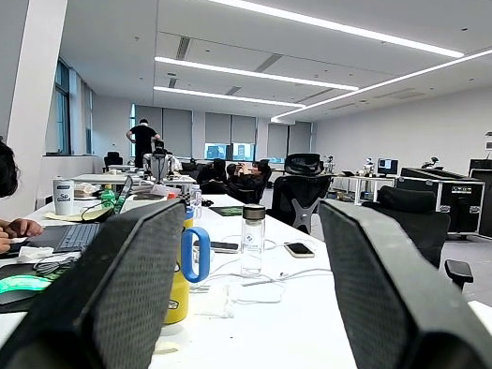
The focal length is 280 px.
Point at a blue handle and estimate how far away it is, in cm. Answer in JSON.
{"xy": [189, 274], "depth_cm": 50.6}
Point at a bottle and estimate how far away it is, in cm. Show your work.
Position in the image: (254, 214)
Edges: (250, 275), (254, 204)
Size in pixels = sqrt((254 - 250)^2 + (275 - 204)^2) = 71 px
Real size ≈ 18.5 cm
Depth = focal length * real size / size in pixels = 280 * 18.5 / 71 = 73.0 cm
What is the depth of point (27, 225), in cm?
85.6
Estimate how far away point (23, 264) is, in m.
0.740
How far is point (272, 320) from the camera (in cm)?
54.0
